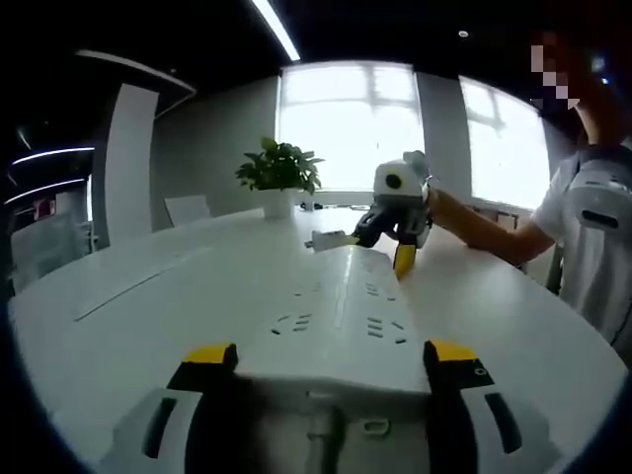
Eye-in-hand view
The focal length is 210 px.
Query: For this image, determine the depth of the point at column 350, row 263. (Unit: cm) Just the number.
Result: 21.0
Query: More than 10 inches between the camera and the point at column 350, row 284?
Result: nope
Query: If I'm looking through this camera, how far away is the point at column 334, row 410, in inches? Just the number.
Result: 2.4
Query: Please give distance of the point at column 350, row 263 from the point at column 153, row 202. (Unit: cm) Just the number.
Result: 344.2
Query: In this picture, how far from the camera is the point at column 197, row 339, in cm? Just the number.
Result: 12.5
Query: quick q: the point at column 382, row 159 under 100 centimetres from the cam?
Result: nope
